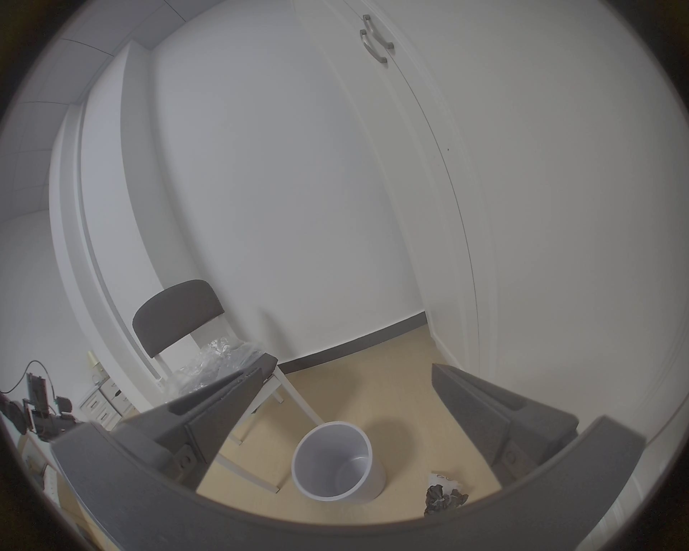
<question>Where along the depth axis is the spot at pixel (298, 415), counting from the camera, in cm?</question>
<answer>About 76.6 cm.</answer>
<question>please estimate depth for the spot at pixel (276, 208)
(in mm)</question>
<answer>837 mm, roughly.</answer>
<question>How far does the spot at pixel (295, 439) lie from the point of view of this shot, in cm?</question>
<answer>Its depth is about 63.6 cm.</answer>
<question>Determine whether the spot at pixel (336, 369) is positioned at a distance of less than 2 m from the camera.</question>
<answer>yes</answer>
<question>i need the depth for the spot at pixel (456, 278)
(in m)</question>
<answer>0.400 m or so.</answer>
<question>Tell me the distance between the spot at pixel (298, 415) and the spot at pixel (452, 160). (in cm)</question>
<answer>About 109.8 cm, straight-line.</answer>
